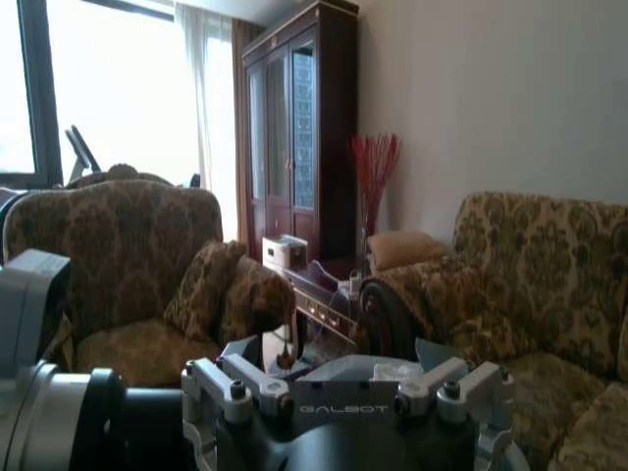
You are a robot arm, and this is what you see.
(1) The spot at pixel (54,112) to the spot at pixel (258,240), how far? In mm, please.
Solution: Measured point to point, the spot at pixel (54,112) and the spot at pixel (258,240) are 2241 mm apart.
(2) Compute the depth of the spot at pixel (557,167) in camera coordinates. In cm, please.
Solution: The camera is separated from the spot at pixel (557,167) by 165.4 cm.
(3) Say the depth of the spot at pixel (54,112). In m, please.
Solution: The spot at pixel (54,112) sits 3.161 m from the camera.
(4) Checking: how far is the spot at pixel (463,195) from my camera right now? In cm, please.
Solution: From the viewpoint of this photo, the spot at pixel (463,195) is 208.6 cm away.
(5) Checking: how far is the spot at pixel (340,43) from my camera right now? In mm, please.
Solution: The distance from the camera to the spot at pixel (340,43) is 2650 mm.
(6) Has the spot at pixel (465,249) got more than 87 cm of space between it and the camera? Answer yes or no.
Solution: Yes
